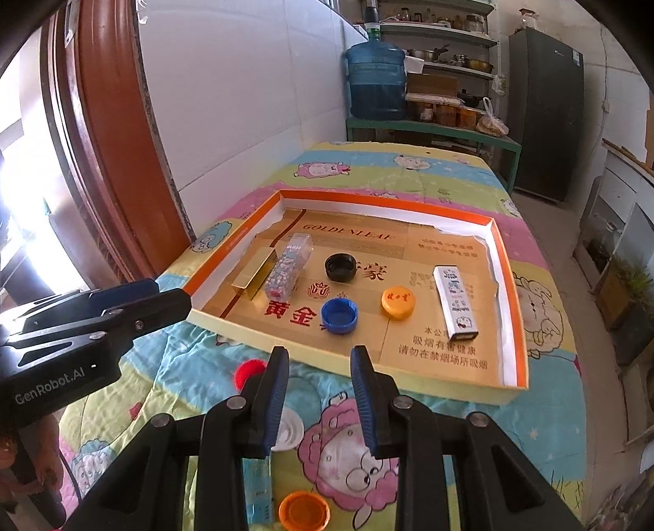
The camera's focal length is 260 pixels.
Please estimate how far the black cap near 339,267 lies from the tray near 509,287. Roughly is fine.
Roughly 0.17m.
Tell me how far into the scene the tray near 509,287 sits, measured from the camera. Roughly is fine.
Roughly 0.20m.
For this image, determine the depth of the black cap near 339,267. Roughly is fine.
Roughly 0.25m.
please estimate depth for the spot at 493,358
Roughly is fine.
Roughly 0.17m.
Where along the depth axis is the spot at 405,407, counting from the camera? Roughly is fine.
Roughly 0.07m.
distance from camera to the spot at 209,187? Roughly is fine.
Roughly 0.37m.
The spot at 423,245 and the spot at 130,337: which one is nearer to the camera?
The spot at 130,337.
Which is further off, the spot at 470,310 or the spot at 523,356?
The spot at 470,310.
